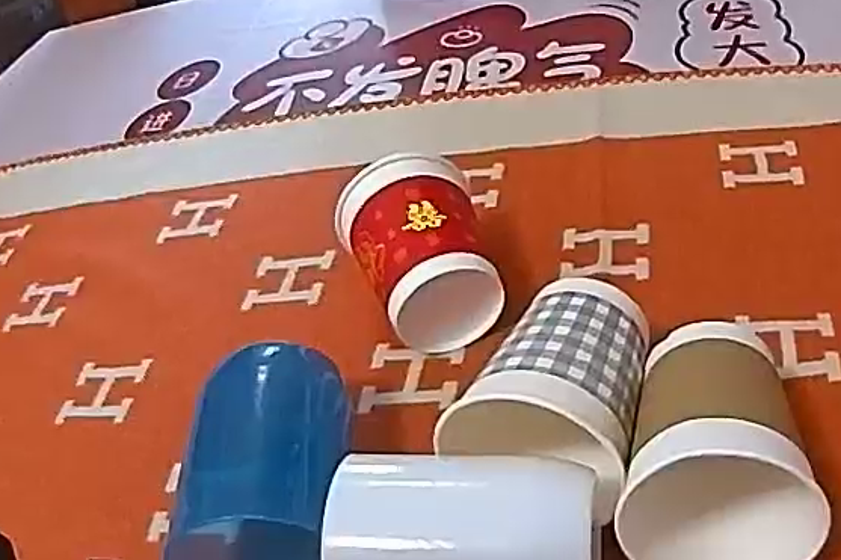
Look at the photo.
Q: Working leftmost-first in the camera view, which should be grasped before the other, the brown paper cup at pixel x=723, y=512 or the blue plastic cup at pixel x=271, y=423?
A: The blue plastic cup.
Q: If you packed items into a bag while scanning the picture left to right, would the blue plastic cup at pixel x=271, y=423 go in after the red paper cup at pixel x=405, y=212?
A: No.
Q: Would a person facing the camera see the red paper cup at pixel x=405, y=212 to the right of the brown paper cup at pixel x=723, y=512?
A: Yes.
